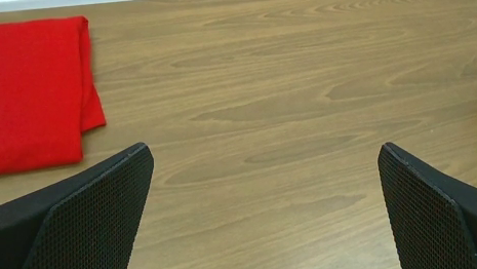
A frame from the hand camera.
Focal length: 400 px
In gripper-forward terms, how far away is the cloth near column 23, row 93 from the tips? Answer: 21.9 cm
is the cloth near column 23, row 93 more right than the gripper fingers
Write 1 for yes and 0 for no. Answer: 0
